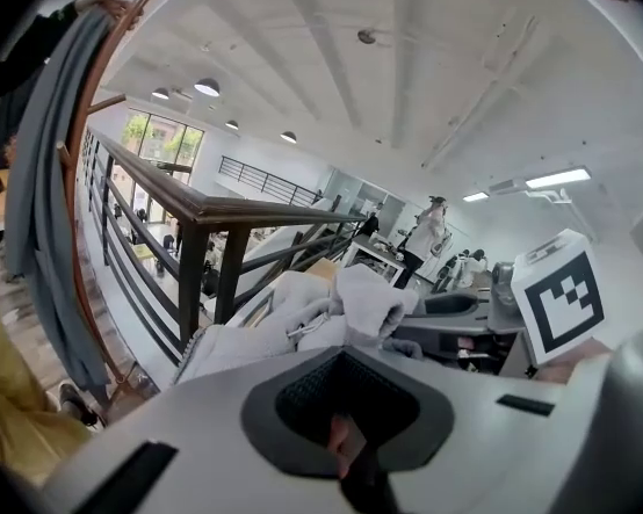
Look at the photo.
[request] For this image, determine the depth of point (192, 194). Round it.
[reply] approximately 0.35 metres
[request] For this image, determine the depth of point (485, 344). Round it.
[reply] approximately 0.10 metres
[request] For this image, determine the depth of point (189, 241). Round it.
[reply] approximately 0.36 metres
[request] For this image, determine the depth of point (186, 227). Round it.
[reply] approximately 0.36 metres
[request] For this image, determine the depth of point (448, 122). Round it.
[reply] approximately 2.33 metres
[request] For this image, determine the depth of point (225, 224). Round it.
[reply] approximately 0.41 metres
